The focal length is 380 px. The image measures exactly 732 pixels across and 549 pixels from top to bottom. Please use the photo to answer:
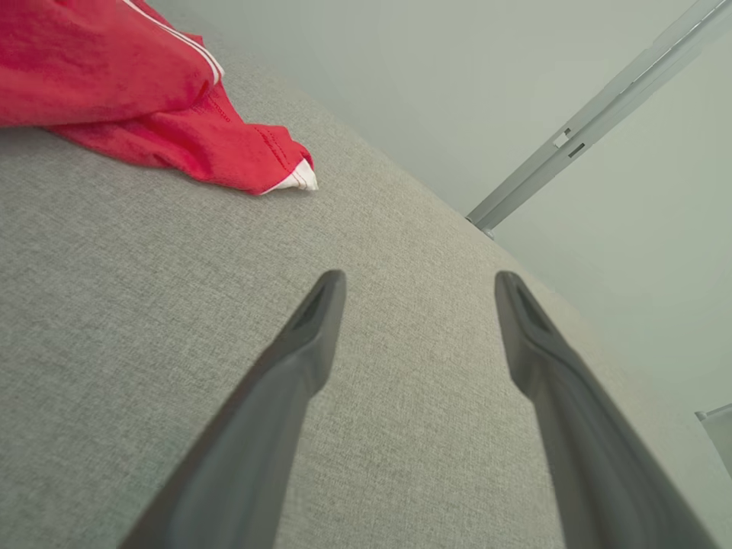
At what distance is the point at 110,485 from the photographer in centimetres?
14.1

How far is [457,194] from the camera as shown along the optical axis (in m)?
0.768

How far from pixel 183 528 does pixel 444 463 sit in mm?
190

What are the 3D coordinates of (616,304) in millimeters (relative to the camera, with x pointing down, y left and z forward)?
(76, -622, 855)

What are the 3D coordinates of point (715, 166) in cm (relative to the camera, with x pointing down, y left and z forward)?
(-20.5, -66.5, 61.3)

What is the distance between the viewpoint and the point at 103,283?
0.174 metres

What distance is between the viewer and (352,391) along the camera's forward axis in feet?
0.683

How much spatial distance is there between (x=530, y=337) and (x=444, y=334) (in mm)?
202

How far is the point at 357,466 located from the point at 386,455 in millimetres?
18

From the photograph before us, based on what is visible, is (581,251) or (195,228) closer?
(195,228)

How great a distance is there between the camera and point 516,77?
1.974 feet

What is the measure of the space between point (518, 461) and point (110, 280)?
0.259 m

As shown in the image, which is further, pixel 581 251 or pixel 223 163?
pixel 581 251

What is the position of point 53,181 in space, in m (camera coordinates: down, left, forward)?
(-0.044, 0.148, 0.187)

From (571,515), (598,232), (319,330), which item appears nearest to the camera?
(571,515)

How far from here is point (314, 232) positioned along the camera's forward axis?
0.263 m

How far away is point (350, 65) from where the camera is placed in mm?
655

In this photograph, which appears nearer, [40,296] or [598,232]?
[40,296]

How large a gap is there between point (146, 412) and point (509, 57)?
0.686 meters

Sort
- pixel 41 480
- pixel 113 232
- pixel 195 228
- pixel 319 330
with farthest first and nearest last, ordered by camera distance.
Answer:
pixel 195 228 → pixel 113 232 → pixel 41 480 → pixel 319 330

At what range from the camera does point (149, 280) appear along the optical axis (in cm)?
18.5

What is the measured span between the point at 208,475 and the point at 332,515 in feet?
0.451

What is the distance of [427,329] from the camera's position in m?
0.268
